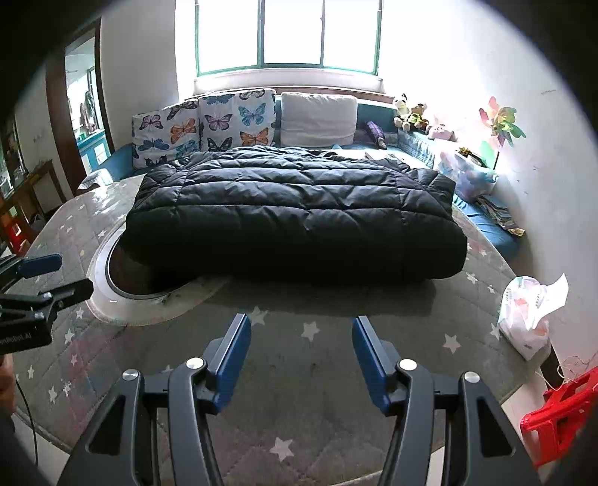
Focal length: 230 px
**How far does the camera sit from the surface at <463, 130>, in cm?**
116.8 centimeters

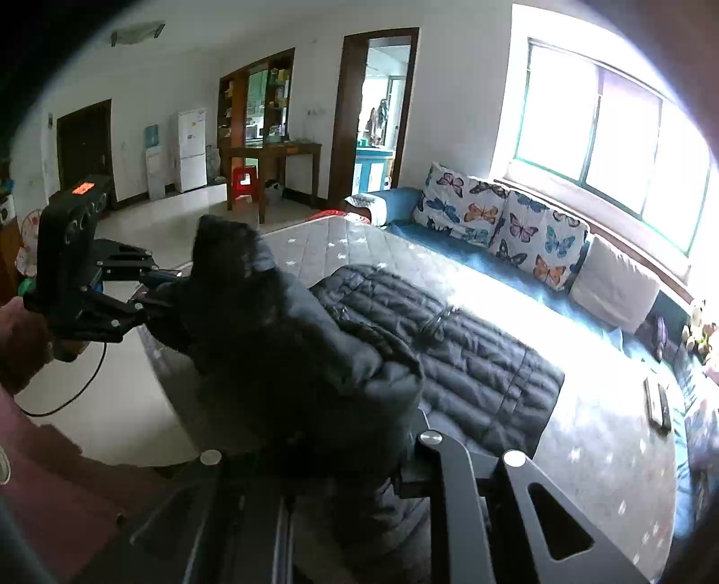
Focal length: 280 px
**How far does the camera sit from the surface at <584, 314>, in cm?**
124.9 centimeters

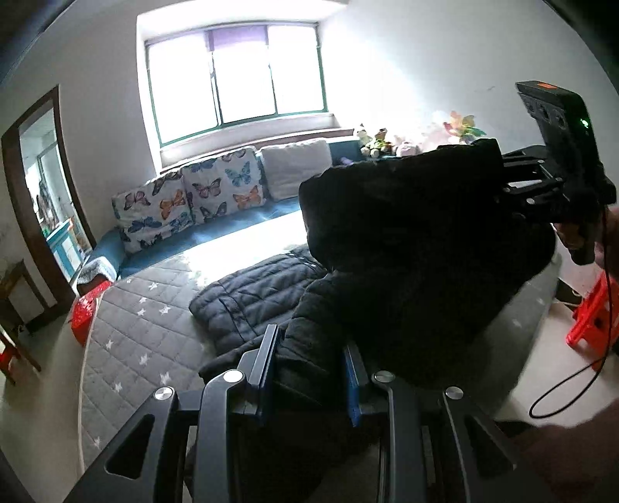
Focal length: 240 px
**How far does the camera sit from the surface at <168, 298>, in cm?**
45.6 centimeters

